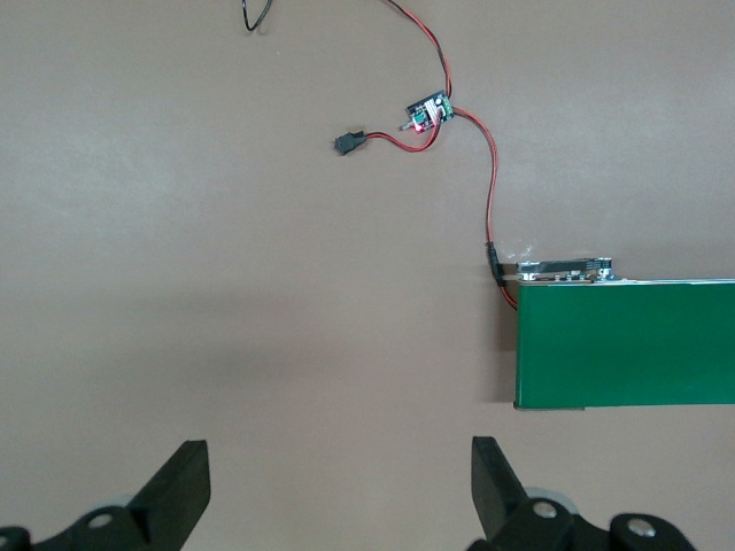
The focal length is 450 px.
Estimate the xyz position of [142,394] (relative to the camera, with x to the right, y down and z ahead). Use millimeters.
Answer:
(-315, 157, 612)

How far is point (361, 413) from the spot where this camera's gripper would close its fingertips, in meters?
0.461

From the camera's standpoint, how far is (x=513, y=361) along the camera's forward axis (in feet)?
1.948

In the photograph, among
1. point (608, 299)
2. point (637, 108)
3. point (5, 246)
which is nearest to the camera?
point (608, 299)

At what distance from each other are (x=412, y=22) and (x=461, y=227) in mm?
255

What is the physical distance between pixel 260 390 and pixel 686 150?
629 mm

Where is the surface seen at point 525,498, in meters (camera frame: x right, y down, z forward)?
(0.040, 0.057, 0.115)

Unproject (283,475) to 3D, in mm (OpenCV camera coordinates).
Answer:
(-124, 276, 626)

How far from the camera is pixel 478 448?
0.138 metres

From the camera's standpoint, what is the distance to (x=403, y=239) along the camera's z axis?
0.573 metres

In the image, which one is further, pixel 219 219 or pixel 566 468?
pixel 566 468

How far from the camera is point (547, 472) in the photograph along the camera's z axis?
2.024ft

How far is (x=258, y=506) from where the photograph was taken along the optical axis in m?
0.634

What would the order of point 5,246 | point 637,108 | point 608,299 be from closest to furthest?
point 608,299 < point 637,108 < point 5,246

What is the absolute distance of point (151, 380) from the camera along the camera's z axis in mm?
608

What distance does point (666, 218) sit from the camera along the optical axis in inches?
22.10

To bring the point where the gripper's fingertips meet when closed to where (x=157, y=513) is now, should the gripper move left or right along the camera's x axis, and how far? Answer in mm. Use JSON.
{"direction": "left", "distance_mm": 45}

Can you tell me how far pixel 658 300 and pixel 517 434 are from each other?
9.89 inches

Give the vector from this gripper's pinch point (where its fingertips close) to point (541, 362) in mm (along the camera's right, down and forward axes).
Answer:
(211, 34, 357)

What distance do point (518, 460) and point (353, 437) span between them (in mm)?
232

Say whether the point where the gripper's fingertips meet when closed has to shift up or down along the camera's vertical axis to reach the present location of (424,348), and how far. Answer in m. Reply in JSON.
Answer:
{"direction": "down", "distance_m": 0.028}

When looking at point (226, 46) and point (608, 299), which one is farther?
point (226, 46)

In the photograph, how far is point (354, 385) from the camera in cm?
60.4

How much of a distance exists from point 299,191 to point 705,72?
51.6 centimetres

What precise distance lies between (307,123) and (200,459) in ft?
1.582

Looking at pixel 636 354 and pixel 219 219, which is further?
pixel 219 219

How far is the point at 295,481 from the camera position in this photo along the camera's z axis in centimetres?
62.7
